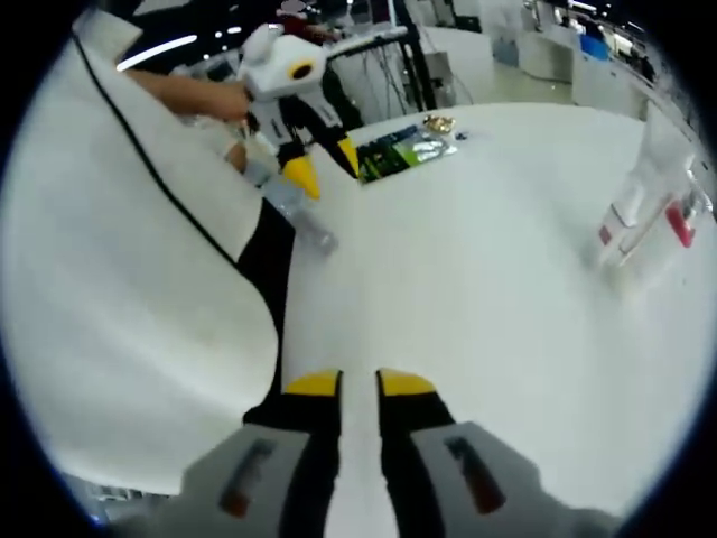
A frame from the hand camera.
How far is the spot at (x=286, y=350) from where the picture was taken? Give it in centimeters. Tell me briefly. From where the picture was taken, the spot at (x=286, y=350) is about 24.1 centimetres away.
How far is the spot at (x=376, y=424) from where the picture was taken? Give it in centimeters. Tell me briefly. From where the picture was taken, the spot at (x=376, y=424) is about 17.5 centimetres away.
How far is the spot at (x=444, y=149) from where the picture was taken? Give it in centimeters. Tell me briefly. From where the picture was taken, the spot at (x=444, y=149) is about 31.8 centimetres away.
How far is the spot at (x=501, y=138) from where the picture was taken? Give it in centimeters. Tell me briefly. From where the picture was taken, the spot at (x=501, y=138) is about 29.8 centimetres away.
